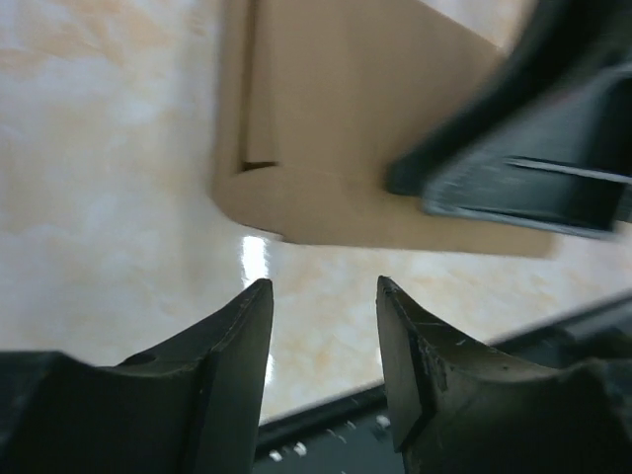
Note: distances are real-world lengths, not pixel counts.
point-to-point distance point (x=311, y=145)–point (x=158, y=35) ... 96 mm
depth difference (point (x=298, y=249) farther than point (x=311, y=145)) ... 62 mm
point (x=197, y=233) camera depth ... 199 mm
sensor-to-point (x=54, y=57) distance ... 164 mm
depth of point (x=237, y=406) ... 91 mm
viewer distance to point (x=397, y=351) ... 103 mm
